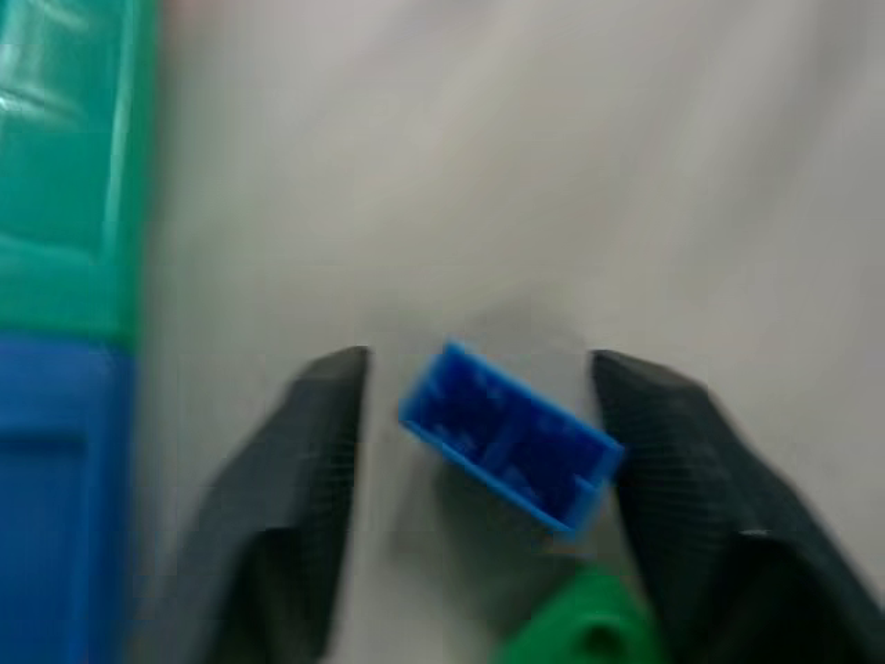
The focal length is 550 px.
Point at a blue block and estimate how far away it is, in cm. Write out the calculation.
Location: (548, 462)
Edge pixels: (423, 377), (600, 495)
Size in pixels = sqrt((600 - 423)^2 + (495 - 377)^2) = 213 px
Actual size ≈ 3.4 cm
Depth = focal length * actual size / size in pixels = 550 * 3.4 / 213 = 8.8 cm
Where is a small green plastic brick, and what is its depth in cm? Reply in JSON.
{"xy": [591, 623], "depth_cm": 8.0}
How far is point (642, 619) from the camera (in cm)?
8.1
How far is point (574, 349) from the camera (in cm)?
11.3
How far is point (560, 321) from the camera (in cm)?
11.6
